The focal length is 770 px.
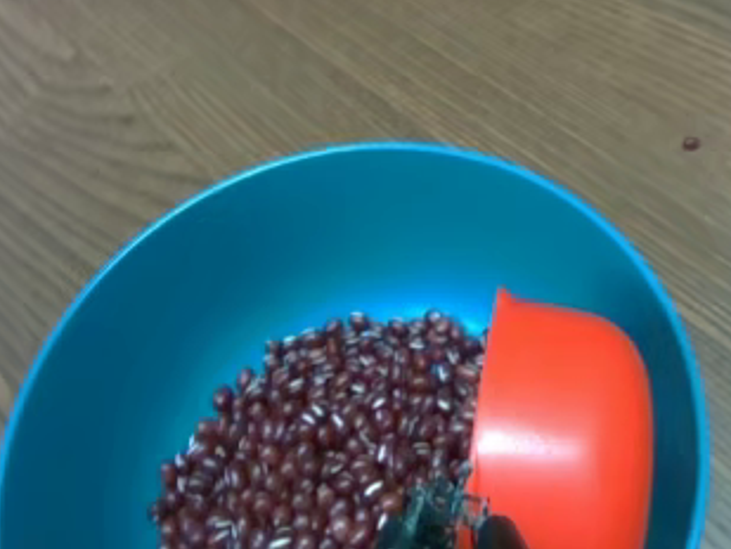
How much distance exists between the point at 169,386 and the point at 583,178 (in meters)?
0.198

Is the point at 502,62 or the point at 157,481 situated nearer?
the point at 157,481

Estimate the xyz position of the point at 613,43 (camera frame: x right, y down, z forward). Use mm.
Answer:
(128, -119, 380)

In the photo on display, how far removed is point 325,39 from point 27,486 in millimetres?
291

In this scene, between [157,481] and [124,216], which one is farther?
[124,216]

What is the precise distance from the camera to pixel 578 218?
7.88 inches

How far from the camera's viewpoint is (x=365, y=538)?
0.206 metres

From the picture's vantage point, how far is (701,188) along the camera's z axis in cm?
32.2

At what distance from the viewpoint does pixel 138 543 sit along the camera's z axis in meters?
0.221

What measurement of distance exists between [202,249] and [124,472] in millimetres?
66

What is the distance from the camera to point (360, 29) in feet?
1.372

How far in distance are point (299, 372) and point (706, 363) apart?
0.152m

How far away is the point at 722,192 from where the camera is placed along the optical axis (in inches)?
12.53

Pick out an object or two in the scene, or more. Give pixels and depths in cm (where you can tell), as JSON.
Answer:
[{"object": "bowl", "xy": [171, 325], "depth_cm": 23.9}, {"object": "orange scoop", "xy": [554, 450]}, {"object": "beans", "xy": [325, 476], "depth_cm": 22.5}]

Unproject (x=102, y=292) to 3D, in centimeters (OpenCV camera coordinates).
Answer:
(-7.0, 0.5, 22.0)

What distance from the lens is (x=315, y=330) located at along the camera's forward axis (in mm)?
264

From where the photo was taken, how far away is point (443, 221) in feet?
0.777

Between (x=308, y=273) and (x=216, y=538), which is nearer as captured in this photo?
(x=216, y=538)
